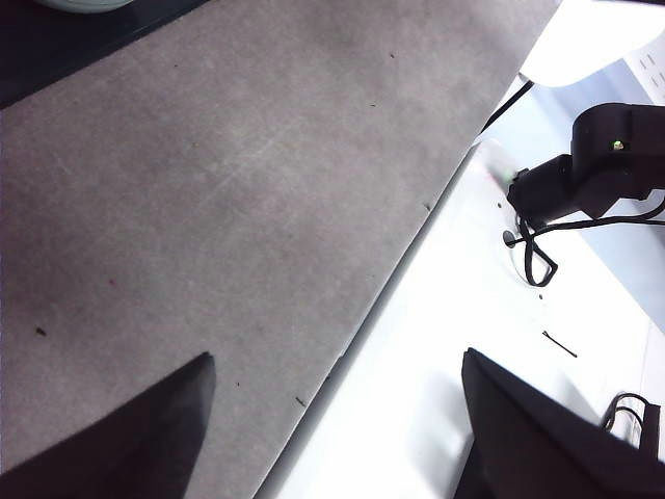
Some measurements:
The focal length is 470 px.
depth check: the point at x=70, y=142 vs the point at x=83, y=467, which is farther The point at x=70, y=142.
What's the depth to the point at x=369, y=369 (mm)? 354 millimetres.
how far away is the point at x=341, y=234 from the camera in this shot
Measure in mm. 374 millimetres.
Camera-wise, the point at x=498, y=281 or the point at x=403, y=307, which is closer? The point at x=403, y=307.
